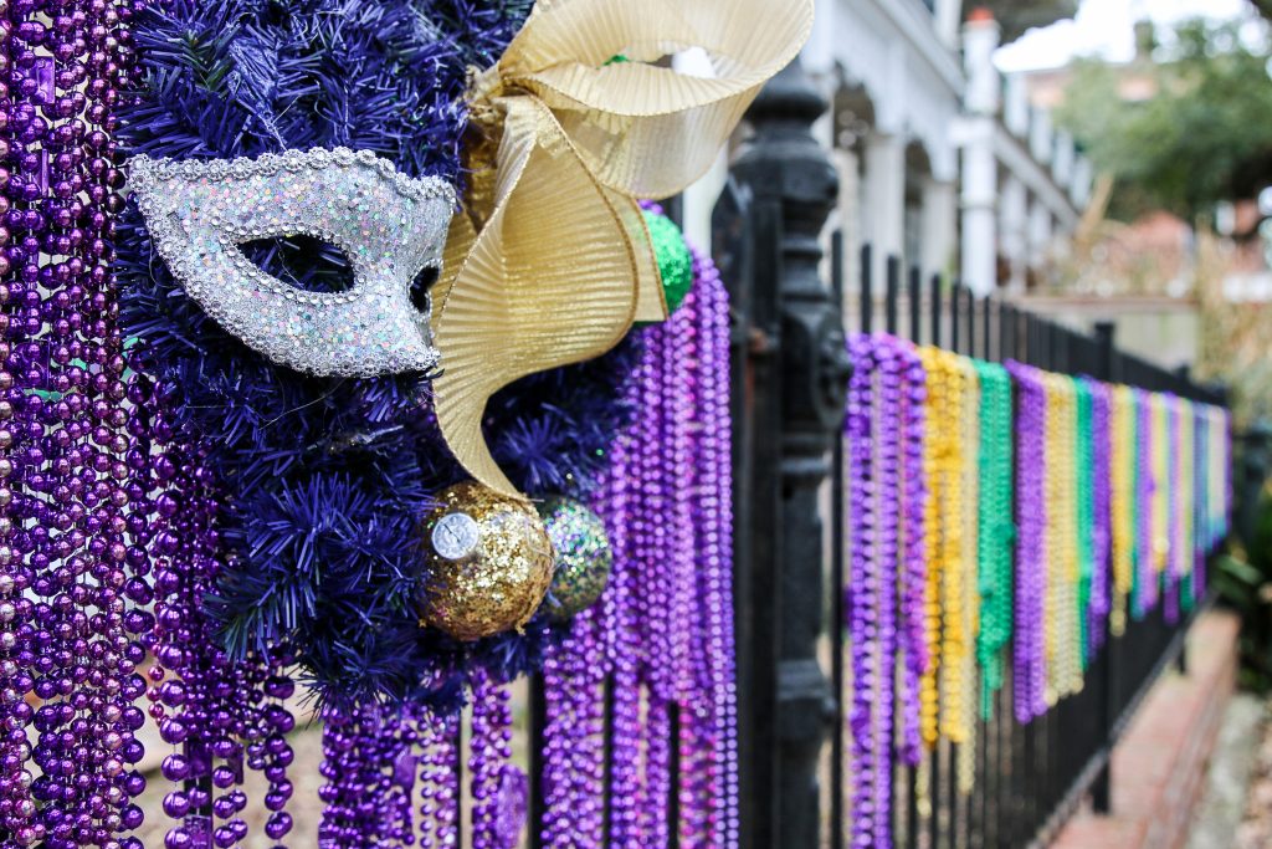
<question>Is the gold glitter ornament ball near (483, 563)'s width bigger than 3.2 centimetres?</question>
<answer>Yes</answer>
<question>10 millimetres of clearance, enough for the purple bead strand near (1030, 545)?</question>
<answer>No</answer>
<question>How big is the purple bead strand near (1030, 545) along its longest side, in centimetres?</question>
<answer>36.9 centimetres</answer>
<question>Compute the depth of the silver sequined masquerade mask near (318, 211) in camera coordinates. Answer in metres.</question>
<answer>0.862 metres</answer>
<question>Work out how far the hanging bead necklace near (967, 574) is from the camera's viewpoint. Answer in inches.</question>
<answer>65.9 inches</answer>
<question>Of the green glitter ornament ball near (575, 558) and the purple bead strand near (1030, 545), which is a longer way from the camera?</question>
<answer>The purple bead strand</answer>
